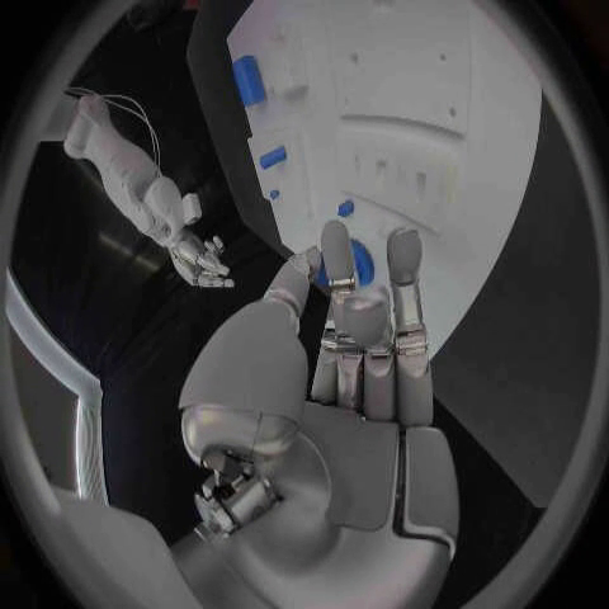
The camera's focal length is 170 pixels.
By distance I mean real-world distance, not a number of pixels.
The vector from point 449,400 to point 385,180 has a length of 285 millimetres.
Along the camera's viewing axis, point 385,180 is 128 millimetres out.
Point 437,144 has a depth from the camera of 79 millimetres.
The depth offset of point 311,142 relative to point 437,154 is 83 millimetres.
